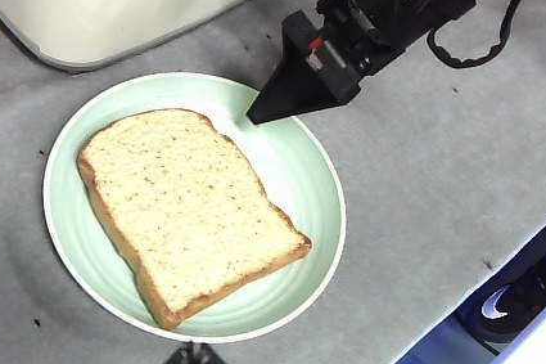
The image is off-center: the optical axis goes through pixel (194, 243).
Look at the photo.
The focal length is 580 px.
Input: With axes x forward, y left, z up, give the vector in cm that goes from the camera to the bread.
Output: (37.8, 0.9, 2.6)
